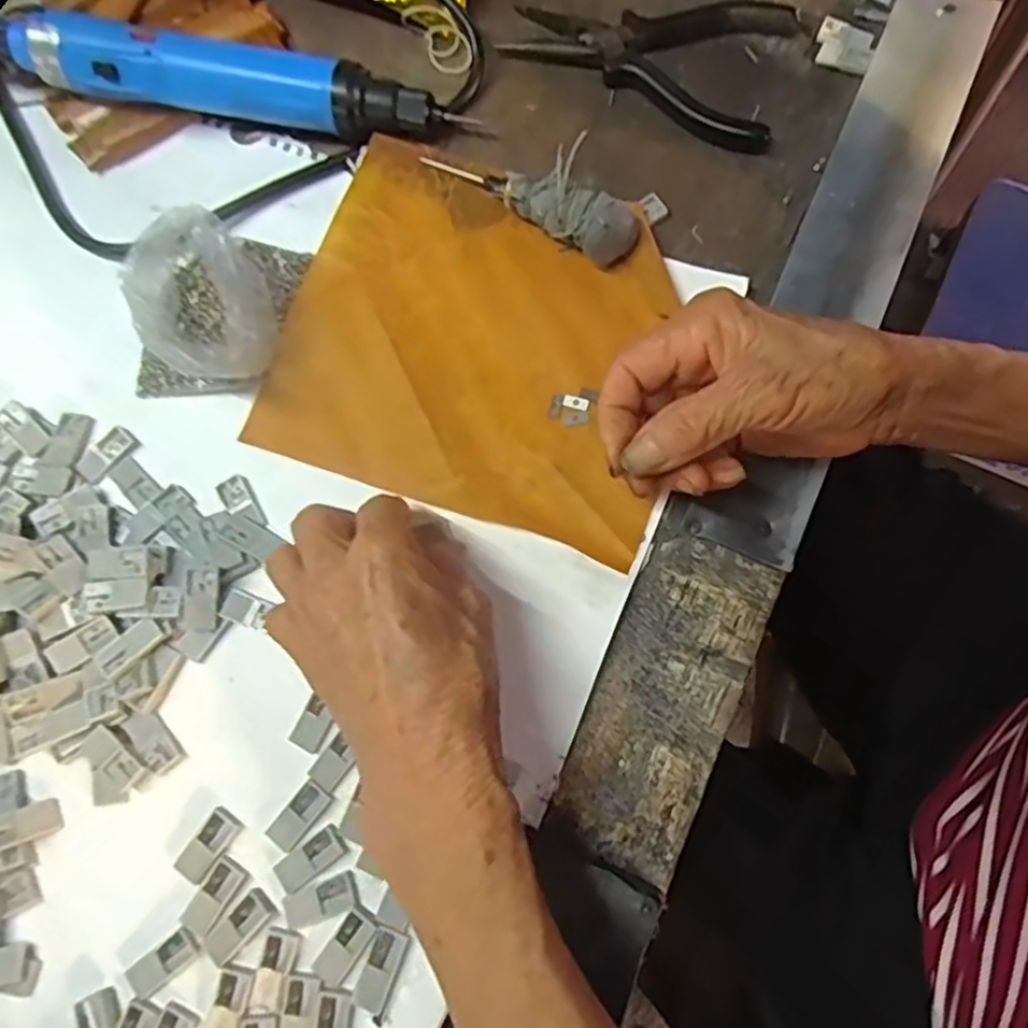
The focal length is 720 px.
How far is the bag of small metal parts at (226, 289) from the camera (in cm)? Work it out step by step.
Edge pixels: (198, 206), (198, 395)
True size parallel to the image plane ≈ 8.9 cm
Size in pixels = 395 - 206 = 189 px
Distance from the camera = focal length × true size / size in pixels = 720 × 8.9 / 189 = 33.9 cm
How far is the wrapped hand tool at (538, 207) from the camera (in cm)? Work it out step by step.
Edge pixels: (424, 156), (612, 267)
True size parallel to the image plane ≈ 10.7 cm
Size in pixels = √((612 - 424)² + (267 - 156)²) = 218 px
Distance from the camera = focal length × true size / size in pixels = 720 × 10.7 / 218 = 35.3 cm
